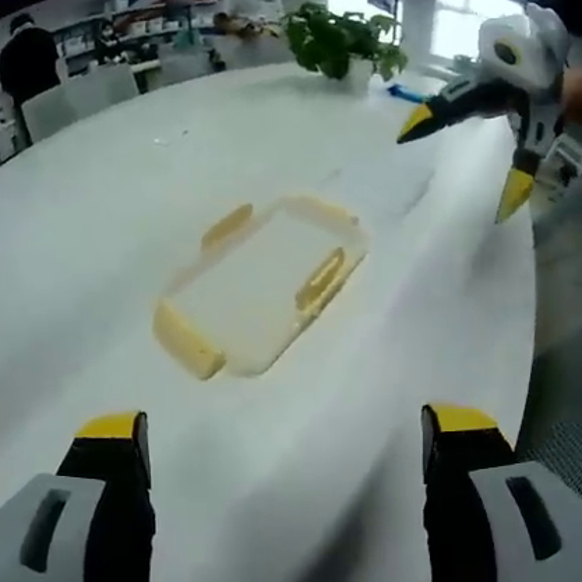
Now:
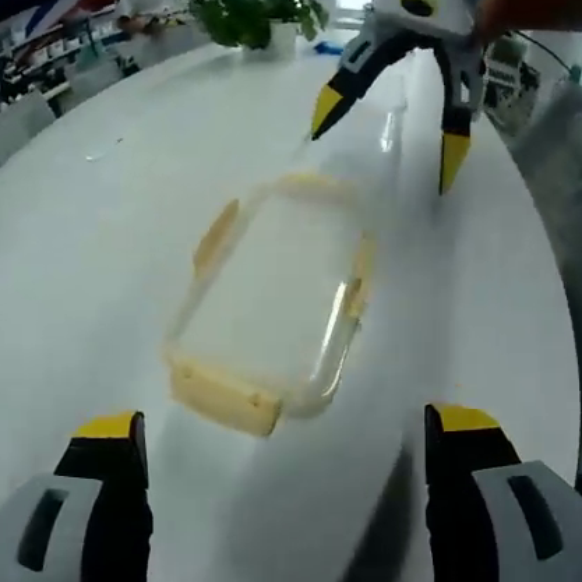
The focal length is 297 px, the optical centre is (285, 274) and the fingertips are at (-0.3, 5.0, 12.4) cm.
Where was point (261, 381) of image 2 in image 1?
[218, 340]
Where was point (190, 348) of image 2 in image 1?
[177, 303]
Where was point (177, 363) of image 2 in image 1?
[163, 308]
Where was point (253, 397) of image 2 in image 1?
[203, 345]
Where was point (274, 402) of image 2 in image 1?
[216, 354]
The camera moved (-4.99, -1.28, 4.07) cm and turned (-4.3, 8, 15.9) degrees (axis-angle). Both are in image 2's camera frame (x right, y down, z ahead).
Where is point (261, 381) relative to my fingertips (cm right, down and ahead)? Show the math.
Same point in image 1: (218, 340)
Lens distortion: small
With the camera's turn undone = (218, 340) rotated by (4.3, -8, -15.9) degrees = (193, 341)
Parallax in x = 193 - 261 = -68 px
Pixels from centre = 193 - 285 = -92 px
Depth = (focal length · move right - pixels from centre · move ahead) / parallax = (297 · (-4.99) - (-92) · 4.07) / (-68) = (-1482.03 - (-374.44)) / (-68) = -1107.59 / (-68) = 16.3 cm
Right of the camera ≈ -1.4 cm
Down from the camera ≈ 6.2 cm
Offset = (right, down, depth) - fingertips = (-1.4, 6.2, 16.3) - (-0.3, 5.0, 12.4) = (-1.1, 1.2, 3.9) cm
Would the fingertips close on that exact spot? no
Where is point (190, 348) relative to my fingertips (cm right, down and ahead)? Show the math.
Same point in image 1: (177, 303)
Lens distortion: small
With the camera's turn undone = (177, 303) rotated by (4.3, -8, -15.9) degrees = (139, 318)
Parallax in x = 139 - 190 = -51 px
Pixels from centre = 139 - 285 = -146 px
Depth = (focal length · move right - pixels from centre · move ahead) / parallax = (297 · (-4.99) - (-146) · 4.07) / (-51) = (-1482.03 - (-594.22)) / (-51) = -887.81 / (-51) = 17.4 cm
Right of the camera ≈ -5.9 cm
Down from the camera ≈ 4.6 cm
Offset = (right, down, depth) - fingertips = (-5.9, 4.6, 17.4) - (-0.3, 5.0, 12.4) = (-5.6, -0.4, 5.0) cm
Would the fingertips close on that exact spot? no
